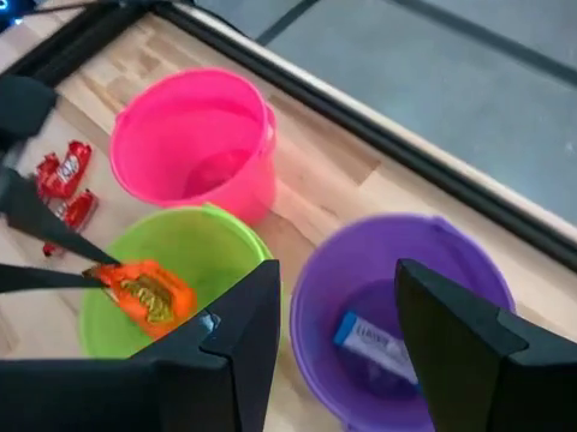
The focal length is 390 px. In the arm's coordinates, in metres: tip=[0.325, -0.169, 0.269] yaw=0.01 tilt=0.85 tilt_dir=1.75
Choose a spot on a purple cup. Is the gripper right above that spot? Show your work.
Purple cup: pixel (367, 258)
Spot straight below the gripper: (379, 370)
Gap right in the picture ≈ -0.003 m
Gap up in the picture ≈ 0.085 m
Picture right, in the arm's axes = (cos(yaw), sin(yaw)) = (cos(0.01), sin(0.01)) = (1.000, 0.010)
Picture up, in the arm's axes = (-sin(yaw), cos(yaw)) = (-0.010, 1.000)
Move = gap right · picture right + gap up · picture up = -0.003 · (1.000, 0.010) + 0.085 · (-0.010, 1.000) = (-0.004, 0.085) m
Goal = tip + move = (0.325, -0.169) + (-0.004, 0.085) = (0.321, -0.084) m
Length of the move = √((-0.004)² + 0.085²) = 0.085 m
Lined up (within 0.02 m)? 0.085 ≥ 0.02, so no
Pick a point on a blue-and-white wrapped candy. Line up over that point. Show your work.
Blue-and-white wrapped candy: pixel (372, 339)
Spot straight below the gripper: (379, 370)
Gap right in the picture ≈ -0.005 m
Gap up in the picture ≈ 0.025 m
Picture right, in the arm's axes = (cos(yaw), sin(yaw)) = (cos(0.01), sin(0.01)) = (1.000, 0.010)
Picture up, in the arm's axes = (-sin(yaw), cos(yaw)) = (-0.010, 1.000)
Move = gap right · picture right + gap up · picture up = -0.005 · (1.000, 0.010) + 0.025 · (-0.010, 1.000) = (-0.005, 0.025) m
Goal = tip + move = (0.325, -0.169) + (-0.005, 0.025) = (0.320, -0.144) m
Length of the move = √((-0.005)² + 0.025²) = 0.025 m
Already lined up (within 0.02 m)? 0.025 ≥ 0.02, so no
